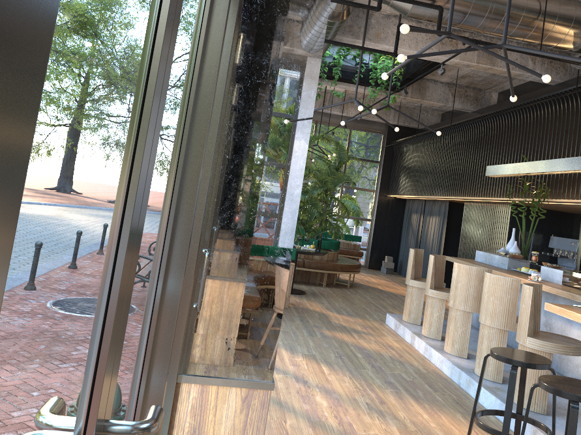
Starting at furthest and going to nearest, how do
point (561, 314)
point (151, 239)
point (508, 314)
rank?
point (508, 314) → point (561, 314) → point (151, 239)

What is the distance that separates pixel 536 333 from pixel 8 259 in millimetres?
5193

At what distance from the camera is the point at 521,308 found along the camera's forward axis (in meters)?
4.78

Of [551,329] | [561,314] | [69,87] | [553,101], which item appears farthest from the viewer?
[553,101]

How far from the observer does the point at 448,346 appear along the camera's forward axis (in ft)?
20.6

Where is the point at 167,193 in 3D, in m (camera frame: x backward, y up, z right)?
(-1.43, 0.06, -0.30)

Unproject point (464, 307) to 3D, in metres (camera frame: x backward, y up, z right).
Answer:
(-6.14, -0.96, 1.85)

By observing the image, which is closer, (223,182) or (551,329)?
(223,182)

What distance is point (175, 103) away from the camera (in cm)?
127

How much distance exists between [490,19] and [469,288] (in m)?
2.81

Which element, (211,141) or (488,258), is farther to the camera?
(488,258)

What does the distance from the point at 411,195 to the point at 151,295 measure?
12.7 m

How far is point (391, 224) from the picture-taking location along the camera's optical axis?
51.9 feet

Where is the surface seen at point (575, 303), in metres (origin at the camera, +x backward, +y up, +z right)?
(-5.87, -0.90, 2.95)

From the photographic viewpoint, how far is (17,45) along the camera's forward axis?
0.22 meters

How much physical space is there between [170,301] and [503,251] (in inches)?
267

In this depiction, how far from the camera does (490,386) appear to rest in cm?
521

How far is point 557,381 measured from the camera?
3.40m

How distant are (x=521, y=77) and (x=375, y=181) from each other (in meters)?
7.50

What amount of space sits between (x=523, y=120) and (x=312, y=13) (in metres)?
7.13

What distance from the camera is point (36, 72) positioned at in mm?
247

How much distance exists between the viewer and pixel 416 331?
7288 mm

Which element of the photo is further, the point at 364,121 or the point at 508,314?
the point at 364,121
